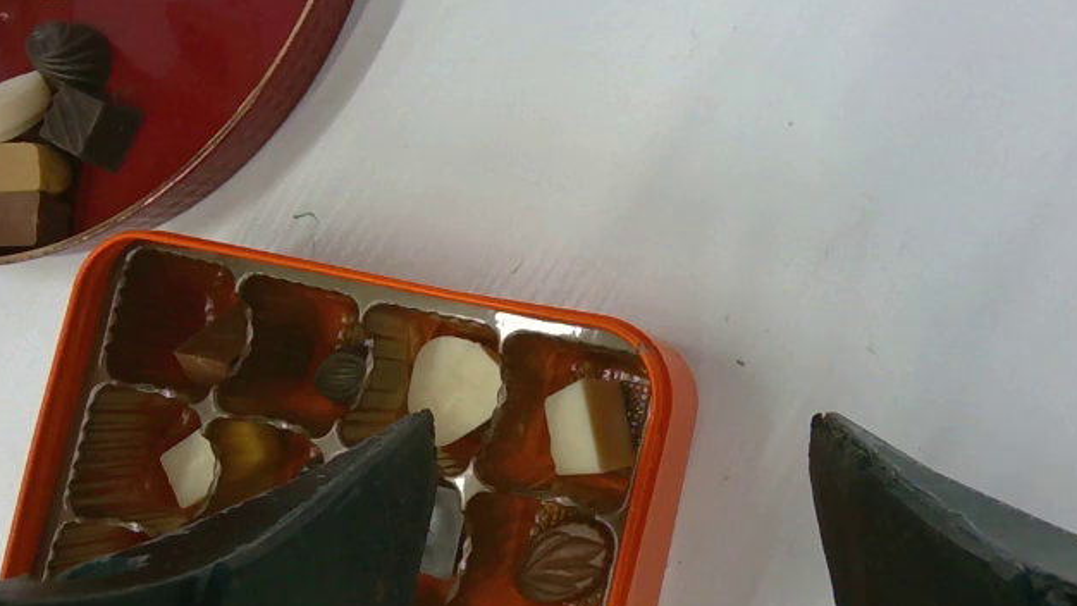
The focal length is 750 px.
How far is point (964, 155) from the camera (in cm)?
22.4
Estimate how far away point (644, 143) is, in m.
0.246
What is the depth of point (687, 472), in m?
0.234
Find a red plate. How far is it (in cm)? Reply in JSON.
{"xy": [219, 4], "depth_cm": 28.4}
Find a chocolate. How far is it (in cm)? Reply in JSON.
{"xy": [92, 126], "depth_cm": 27.3}
